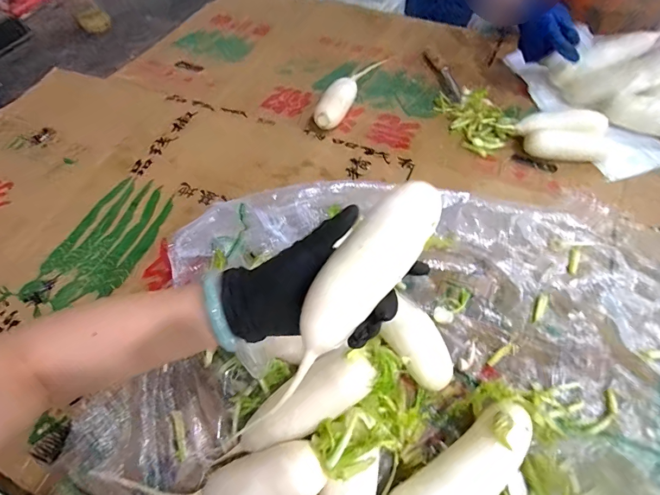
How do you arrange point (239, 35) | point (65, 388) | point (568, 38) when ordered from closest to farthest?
point (65, 388)
point (568, 38)
point (239, 35)

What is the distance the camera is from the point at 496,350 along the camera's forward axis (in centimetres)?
51.2

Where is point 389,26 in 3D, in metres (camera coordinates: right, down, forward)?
(0.142, -0.524, 0.919)

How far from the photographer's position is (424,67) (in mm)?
849

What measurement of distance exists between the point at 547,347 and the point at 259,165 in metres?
0.548

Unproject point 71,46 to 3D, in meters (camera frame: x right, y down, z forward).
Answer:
(-0.697, -0.542, 1.044)

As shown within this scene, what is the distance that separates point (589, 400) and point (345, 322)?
378 mm

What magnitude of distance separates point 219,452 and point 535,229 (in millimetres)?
538

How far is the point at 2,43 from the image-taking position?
101.0 centimetres

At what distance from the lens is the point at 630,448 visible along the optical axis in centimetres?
44.2

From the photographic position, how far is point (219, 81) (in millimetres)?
877

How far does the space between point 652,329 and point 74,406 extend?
2.489 ft

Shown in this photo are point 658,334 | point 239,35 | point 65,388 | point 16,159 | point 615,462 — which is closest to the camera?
point 65,388

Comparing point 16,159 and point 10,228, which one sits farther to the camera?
point 16,159

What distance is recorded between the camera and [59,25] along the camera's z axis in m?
1.068

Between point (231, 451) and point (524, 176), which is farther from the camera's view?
point (524, 176)

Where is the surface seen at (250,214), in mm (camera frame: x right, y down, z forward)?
(-115, -48, 562)

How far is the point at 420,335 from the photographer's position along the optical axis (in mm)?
457

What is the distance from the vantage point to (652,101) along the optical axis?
67.4 cm

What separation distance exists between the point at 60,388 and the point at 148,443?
0.199m

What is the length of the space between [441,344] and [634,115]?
0.594m

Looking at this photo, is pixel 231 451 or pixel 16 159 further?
pixel 16 159

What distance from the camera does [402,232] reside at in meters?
0.297
